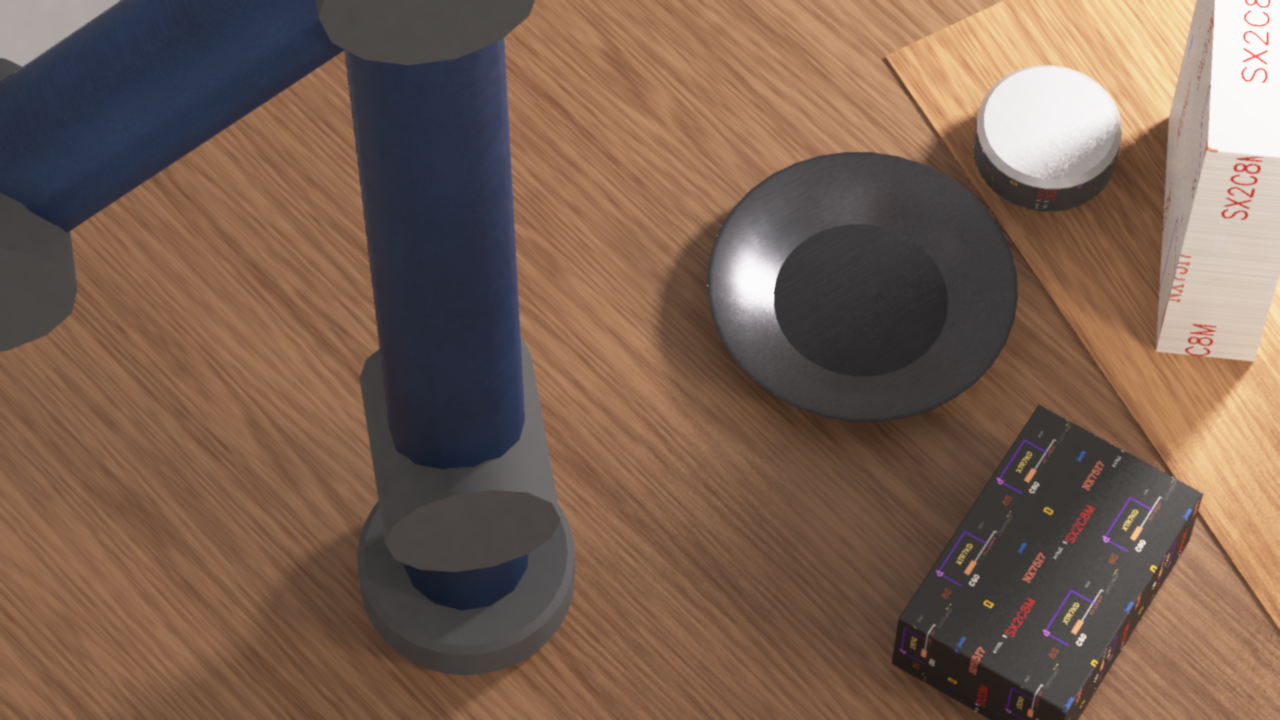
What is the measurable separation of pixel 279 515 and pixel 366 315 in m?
0.137

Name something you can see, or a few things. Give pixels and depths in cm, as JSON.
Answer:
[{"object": "box", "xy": [1046, 575], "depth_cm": 220.7}]

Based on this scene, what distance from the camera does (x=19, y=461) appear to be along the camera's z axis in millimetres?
2303

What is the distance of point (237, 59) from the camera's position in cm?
169.3

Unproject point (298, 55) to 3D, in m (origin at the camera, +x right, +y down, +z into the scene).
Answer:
(-0.143, -0.127, 1.696)

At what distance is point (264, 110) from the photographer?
95.11 inches

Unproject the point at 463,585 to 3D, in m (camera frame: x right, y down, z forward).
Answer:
(-0.095, 0.122, 2.195)

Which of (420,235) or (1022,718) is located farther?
(1022,718)

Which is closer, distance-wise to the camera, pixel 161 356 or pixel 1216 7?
pixel 1216 7

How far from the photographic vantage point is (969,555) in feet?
7.258

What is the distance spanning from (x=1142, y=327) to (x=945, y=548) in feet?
0.720

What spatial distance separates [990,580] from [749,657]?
0.144m

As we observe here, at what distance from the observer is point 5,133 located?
172.2 centimetres

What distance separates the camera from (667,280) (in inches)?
93.03

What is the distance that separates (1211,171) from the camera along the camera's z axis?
216.3cm

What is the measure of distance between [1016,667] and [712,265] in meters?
0.317

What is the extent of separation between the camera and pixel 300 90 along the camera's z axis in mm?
2423

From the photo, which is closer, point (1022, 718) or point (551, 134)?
point (1022, 718)
